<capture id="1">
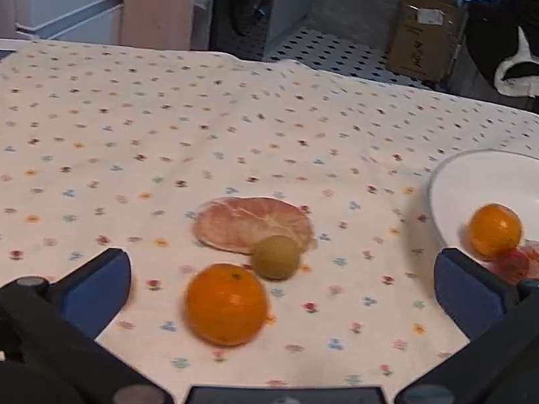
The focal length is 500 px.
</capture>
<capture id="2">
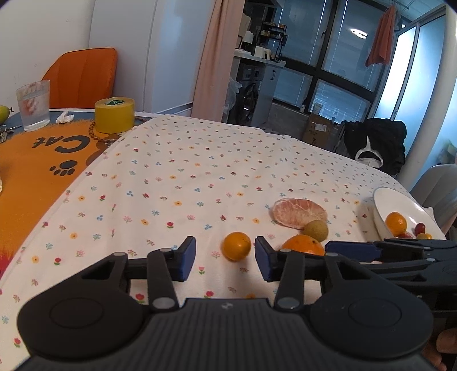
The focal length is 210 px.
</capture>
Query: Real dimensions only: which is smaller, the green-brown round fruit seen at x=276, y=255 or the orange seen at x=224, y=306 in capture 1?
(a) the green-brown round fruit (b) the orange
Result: (a)
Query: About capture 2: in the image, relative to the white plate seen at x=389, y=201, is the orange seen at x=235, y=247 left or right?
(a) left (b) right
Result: (a)
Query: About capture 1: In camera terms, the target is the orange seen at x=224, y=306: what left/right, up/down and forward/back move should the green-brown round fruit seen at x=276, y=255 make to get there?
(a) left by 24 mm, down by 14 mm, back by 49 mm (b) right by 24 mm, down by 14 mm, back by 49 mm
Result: (a)
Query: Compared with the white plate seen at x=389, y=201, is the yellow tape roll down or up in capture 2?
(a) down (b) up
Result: (b)
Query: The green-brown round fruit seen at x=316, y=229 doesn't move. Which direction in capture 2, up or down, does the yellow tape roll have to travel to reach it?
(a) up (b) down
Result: (b)
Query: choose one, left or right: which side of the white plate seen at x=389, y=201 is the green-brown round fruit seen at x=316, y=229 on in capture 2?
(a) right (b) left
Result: (b)
